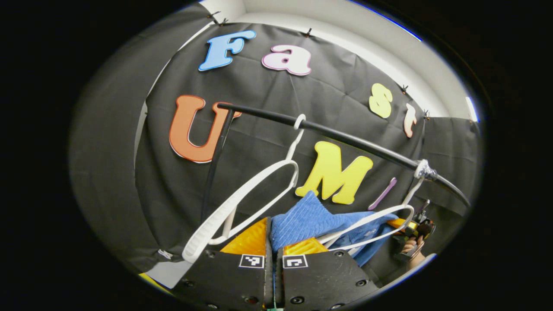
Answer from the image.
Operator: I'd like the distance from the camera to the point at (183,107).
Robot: 421mm, roughly.
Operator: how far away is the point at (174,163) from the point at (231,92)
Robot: Around 399mm, point to point.
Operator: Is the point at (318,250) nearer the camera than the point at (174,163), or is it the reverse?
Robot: Looks like the point at (318,250).
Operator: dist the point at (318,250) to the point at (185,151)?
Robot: Just about 544mm.
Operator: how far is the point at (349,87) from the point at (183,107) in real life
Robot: My estimate is 728mm.
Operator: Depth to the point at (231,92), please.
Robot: Depth: 448mm.
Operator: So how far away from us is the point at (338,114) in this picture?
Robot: That's 508mm.
